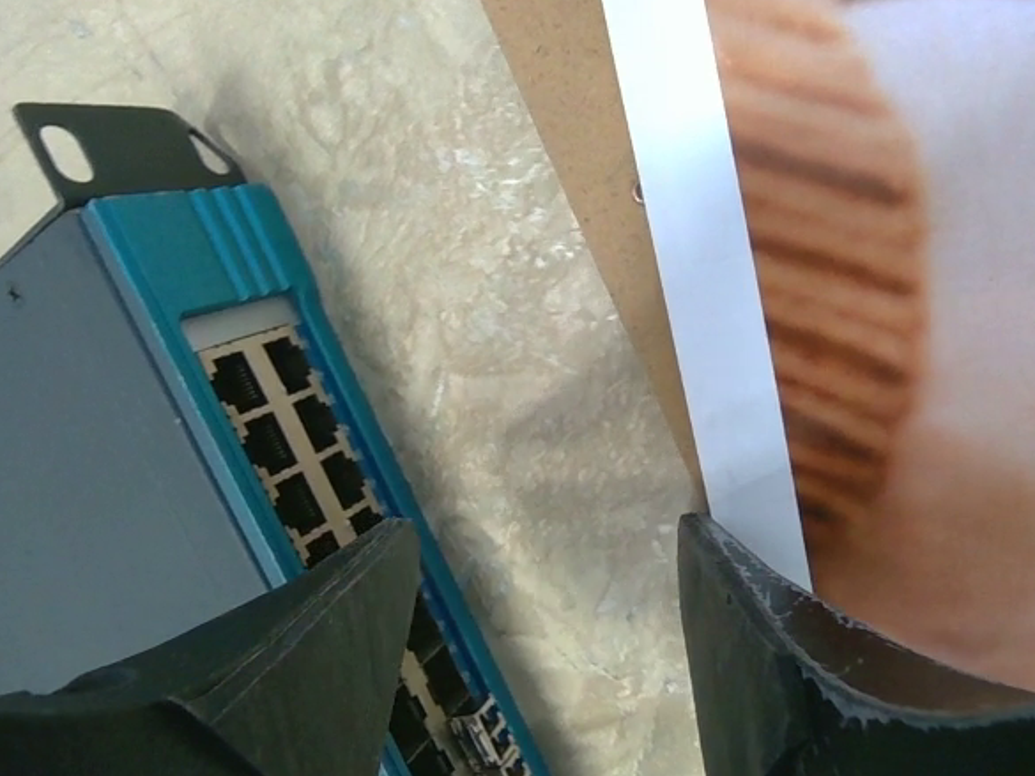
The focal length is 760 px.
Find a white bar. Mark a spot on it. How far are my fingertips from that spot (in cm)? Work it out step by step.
Where the fingertips would meet: pixel (548, 530), depth ≈ 14.8 cm
White bar: pixel (724, 359), depth ≈ 13.4 cm
Forward = object depth − fingertip depth = 13.4 − 14.8 = -1.4 cm
Right of the fingertips ≈ 3.2 cm
Down from the fingertips ≈ -3.2 cm
Distance = √(forward² + right² + down²) = √((-1.4)² + 3.2² + (-3.2)²) = 4.7 cm
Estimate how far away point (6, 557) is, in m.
0.191
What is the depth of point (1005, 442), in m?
0.118
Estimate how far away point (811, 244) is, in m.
0.122
